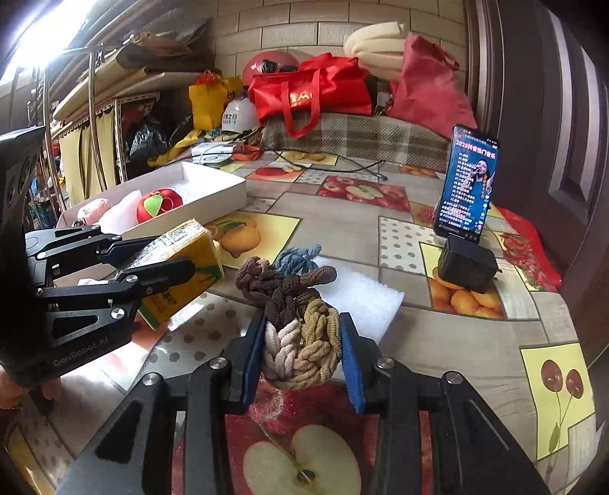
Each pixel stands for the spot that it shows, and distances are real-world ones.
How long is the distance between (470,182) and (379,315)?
235 millimetres

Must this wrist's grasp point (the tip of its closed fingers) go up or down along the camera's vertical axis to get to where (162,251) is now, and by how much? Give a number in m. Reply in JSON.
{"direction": "up", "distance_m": 0.041}

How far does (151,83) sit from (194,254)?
104.3cm

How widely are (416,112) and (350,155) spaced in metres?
0.259

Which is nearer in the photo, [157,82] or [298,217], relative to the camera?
[298,217]

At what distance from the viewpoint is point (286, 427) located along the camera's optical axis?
11.3cm

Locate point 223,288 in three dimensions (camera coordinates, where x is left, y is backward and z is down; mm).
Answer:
(72, -209, 28)

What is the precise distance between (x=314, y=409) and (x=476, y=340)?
6.03 inches

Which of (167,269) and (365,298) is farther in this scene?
(365,298)

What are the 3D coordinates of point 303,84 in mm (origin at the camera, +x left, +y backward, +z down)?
(-5, -599, -552)

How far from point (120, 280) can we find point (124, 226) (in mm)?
193

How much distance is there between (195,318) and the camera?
17.9cm

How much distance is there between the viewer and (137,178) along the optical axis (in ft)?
1.237

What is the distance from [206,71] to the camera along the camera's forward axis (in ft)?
2.452

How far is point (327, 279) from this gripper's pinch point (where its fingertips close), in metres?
0.028

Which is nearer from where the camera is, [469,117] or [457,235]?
[457,235]

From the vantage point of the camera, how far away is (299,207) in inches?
13.52

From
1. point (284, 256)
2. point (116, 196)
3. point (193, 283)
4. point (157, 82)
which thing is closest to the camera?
point (193, 283)

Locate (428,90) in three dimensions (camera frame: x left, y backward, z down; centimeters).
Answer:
(-36.8, -47.7, -48.6)

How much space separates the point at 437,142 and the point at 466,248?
51.1 centimetres

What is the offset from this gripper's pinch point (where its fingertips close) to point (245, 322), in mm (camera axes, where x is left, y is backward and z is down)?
(46, -51, 15)

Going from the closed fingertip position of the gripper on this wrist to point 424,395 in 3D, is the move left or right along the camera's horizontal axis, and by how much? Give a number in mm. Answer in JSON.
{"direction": "right", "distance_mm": 41}

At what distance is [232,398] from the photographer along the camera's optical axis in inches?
2.47

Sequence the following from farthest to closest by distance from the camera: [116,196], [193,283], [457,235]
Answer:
[116,196] → [457,235] → [193,283]

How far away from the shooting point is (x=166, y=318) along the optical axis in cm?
14.8

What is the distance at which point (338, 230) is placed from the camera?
0.294 meters

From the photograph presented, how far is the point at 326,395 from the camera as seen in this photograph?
0.432 ft
